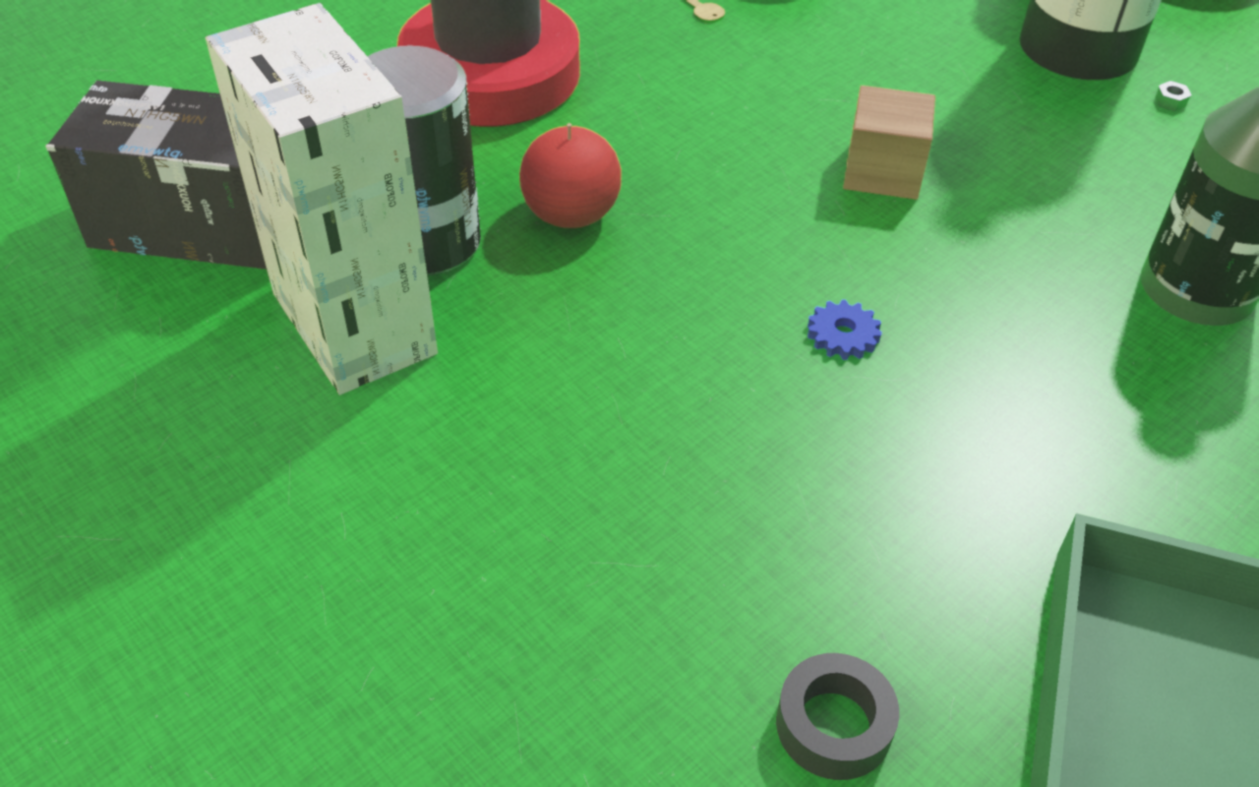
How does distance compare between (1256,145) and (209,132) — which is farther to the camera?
(209,132)

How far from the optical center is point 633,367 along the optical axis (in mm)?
713

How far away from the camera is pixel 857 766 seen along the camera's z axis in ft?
1.773

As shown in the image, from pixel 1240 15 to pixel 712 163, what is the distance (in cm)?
46.2

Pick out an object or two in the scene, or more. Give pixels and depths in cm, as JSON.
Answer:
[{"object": "nut", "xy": [1172, 96], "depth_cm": 88.1}]

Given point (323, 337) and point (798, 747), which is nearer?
point (798, 747)

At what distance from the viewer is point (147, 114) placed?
2.412 feet

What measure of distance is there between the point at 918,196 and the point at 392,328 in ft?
1.162

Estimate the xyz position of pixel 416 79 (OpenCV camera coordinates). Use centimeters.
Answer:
(-11.7, -17.2, 68.8)

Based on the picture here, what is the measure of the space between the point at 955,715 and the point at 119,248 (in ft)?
1.814

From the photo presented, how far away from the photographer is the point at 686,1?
97.2 cm

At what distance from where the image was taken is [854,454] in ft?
2.207

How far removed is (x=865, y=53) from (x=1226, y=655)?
1.697 ft

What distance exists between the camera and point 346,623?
0.598m

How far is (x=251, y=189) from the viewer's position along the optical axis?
0.675 meters

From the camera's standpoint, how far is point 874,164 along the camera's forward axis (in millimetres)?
803

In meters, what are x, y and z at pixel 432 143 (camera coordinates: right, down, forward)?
(-0.108, -0.137, 0.688)

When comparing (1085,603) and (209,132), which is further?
(209,132)
